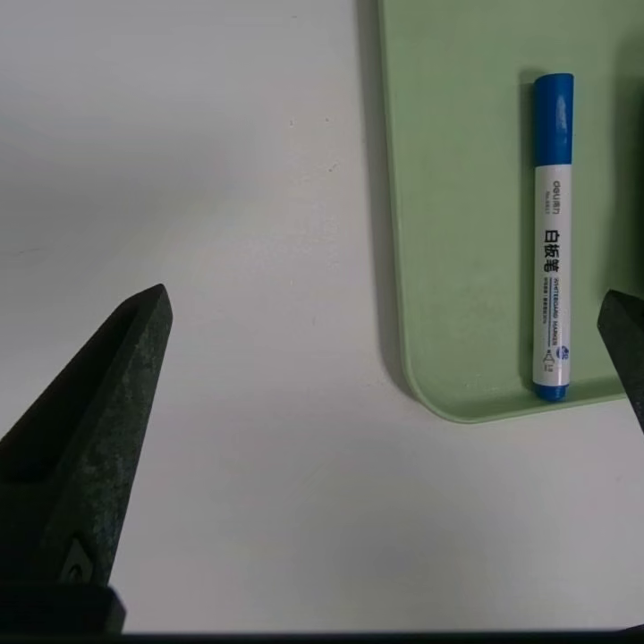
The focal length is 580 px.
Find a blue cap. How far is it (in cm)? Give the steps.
Location: (552, 99)
Edge pixels: (551, 165), (553, 75)
Size in the image = √((553 − 551)² + (165 − 75)²) = 90 px
Physical size ≈ 3.7 cm
Depth = focal length × physical size / size in the image = 580 × 3.7 / 90 = 23.8 cm
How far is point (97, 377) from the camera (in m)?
0.09
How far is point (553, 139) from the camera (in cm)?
24.8
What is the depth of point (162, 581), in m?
0.26
